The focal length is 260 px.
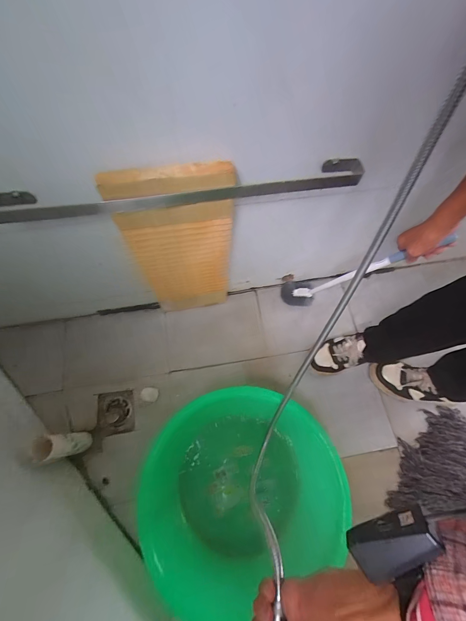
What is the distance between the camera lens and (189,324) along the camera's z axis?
0.816 meters

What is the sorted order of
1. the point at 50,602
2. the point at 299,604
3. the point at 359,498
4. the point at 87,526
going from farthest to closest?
the point at 359,498
the point at 87,526
the point at 50,602
the point at 299,604

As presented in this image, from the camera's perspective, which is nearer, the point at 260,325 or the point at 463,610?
the point at 463,610

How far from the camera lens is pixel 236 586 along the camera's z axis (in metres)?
0.553

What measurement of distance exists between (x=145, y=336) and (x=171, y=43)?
0.690 metres

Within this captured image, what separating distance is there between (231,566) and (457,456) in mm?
626

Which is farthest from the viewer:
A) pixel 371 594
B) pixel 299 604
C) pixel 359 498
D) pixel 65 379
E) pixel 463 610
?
pixel 65 379

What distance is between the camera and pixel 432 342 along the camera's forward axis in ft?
1.770

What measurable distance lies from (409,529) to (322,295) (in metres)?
0.687

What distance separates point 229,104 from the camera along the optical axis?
1.129 ft

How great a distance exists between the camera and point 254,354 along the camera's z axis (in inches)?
31.51

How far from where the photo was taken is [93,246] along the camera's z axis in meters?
0.513

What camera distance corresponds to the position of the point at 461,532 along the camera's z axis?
0.204 meters

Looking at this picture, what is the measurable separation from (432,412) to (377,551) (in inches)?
28.14

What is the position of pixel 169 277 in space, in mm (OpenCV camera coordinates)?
(-152, -80, 618)

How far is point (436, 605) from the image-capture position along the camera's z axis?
0.179m

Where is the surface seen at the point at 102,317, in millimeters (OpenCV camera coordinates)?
(-401, 22, 798)

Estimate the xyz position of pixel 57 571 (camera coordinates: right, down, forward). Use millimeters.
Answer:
(-349, 519, 513)

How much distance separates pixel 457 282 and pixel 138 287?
28.30 inches

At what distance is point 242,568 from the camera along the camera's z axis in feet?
1.907

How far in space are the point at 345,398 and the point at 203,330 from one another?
47.2 cm

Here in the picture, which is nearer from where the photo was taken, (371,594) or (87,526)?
(371,594)

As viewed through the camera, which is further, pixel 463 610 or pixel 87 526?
pixel 87 526
